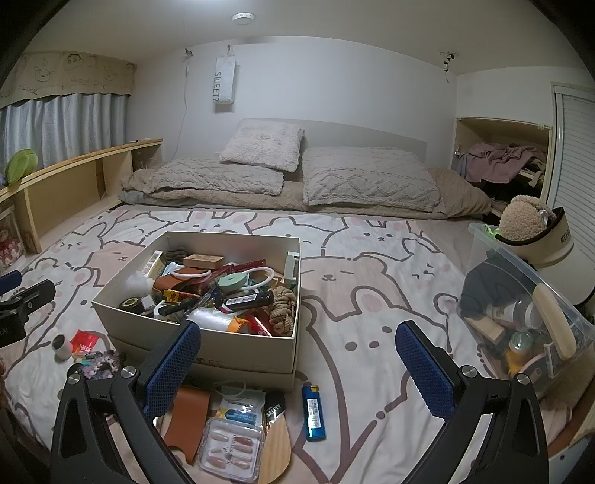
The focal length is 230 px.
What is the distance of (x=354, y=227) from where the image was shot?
815mm

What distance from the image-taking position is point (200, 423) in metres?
0.204

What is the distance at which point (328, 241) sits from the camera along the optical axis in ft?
2.315

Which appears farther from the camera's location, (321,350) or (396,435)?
(321,350)

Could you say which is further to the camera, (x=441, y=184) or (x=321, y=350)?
(x=441, y=184)

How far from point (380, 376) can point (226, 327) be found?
23.4 centimetres

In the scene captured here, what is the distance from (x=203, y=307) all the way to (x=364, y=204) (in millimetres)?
838

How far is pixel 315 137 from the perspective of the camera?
47.40 inches

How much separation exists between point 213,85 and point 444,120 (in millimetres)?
1484

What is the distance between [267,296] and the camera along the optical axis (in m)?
0.305

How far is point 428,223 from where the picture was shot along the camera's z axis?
871mm

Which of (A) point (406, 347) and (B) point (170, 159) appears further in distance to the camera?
(B) point (170, 159)

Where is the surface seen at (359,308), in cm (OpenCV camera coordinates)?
(11.9, 10.5, 44.1)

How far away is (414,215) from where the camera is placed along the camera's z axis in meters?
0.931

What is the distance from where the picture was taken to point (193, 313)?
29.0 centimetres

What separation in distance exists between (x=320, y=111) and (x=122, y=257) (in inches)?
47.80

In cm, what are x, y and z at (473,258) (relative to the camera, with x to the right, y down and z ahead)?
(36.8, 0.5, 38.5)
